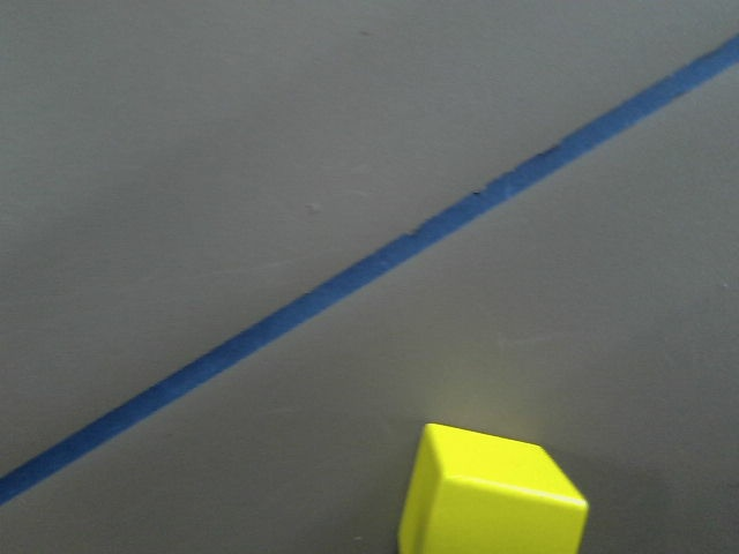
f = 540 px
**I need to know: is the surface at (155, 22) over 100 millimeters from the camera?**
Yes

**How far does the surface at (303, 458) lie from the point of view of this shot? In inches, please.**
It's about 8.7 inches away.

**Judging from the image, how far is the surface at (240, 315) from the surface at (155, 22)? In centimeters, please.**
approx 12.1 centimeters

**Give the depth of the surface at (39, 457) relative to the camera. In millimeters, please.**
About 220 millimeters from the camera.

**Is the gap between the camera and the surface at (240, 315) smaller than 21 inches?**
Yes

